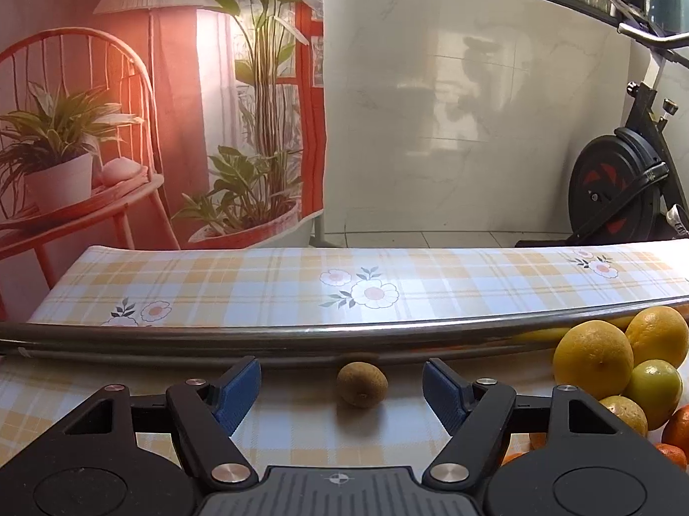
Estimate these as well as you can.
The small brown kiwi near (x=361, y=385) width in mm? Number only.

28

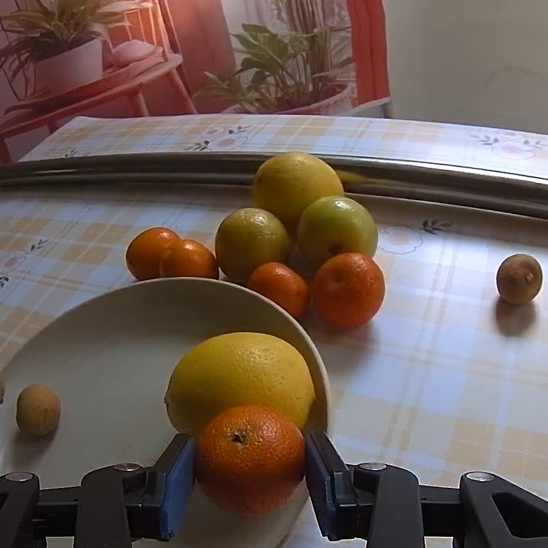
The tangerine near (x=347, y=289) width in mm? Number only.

39

